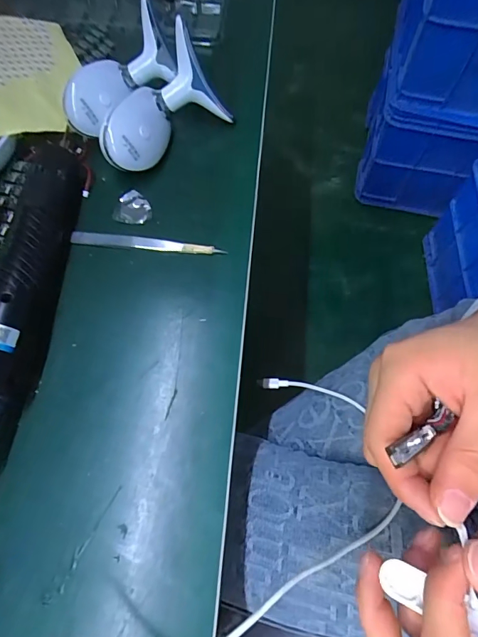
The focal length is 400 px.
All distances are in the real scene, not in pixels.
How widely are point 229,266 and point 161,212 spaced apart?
76mm

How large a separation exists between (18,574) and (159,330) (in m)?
0.169

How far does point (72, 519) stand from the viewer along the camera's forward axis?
0.243m

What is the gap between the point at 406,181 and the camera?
1109 mm

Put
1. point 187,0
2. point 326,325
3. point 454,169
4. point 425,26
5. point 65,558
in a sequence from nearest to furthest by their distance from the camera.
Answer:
1. point 65,558
2. point 187,0
3. point 425,26
4. point 454,169
5. point 326,325

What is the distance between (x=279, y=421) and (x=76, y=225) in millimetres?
272

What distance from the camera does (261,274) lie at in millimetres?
1184

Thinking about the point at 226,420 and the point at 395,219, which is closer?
the point at 226,420

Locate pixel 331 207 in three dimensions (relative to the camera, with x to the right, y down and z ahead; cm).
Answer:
(28.5, -34.4, 122.8)

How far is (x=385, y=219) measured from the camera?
1.224m

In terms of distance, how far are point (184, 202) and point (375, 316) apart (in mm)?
940

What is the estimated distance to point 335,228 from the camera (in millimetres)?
1201

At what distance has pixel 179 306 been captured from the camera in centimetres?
30.1

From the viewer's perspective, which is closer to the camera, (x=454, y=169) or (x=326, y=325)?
(x=454, y=169)

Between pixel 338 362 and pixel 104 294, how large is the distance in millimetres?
1089

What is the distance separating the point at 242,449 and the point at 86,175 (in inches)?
10.75

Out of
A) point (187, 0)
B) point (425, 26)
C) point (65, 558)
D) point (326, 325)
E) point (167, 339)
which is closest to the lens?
point (65, 558)

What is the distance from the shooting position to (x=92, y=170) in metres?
0.343

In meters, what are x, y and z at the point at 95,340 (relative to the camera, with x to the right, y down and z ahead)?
(-0.104, 0.016, 0.290)

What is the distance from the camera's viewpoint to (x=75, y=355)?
0.283 m

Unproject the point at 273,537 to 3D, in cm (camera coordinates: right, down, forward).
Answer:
(2.6, 16.7, 30.3)

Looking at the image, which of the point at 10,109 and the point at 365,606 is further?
the point at 10,109

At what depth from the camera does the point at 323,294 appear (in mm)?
1159
